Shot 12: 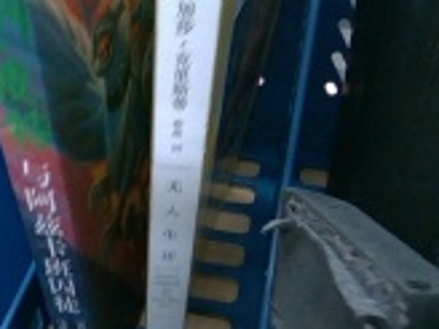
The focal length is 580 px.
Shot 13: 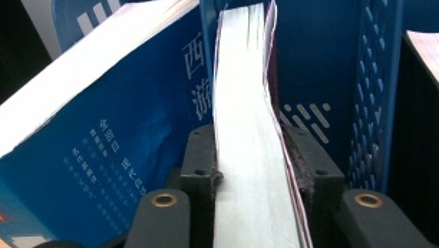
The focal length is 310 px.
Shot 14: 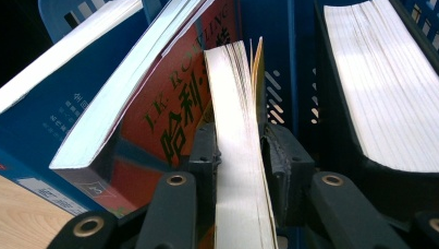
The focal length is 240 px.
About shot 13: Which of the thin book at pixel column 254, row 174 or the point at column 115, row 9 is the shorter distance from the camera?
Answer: the thin book at pixel column 254, row 174
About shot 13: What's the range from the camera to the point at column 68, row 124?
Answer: 11.9 centimetres
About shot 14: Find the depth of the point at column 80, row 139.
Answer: 7.7 centimetres
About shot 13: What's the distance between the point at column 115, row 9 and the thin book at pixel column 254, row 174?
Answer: 18.0 centimetres
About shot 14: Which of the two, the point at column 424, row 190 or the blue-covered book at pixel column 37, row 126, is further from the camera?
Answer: the blue-covered book at pixel column 37, row 126
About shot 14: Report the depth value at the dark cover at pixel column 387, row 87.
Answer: 10.4 centimetres
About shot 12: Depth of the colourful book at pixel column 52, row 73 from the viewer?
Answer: 12.8 centimetres
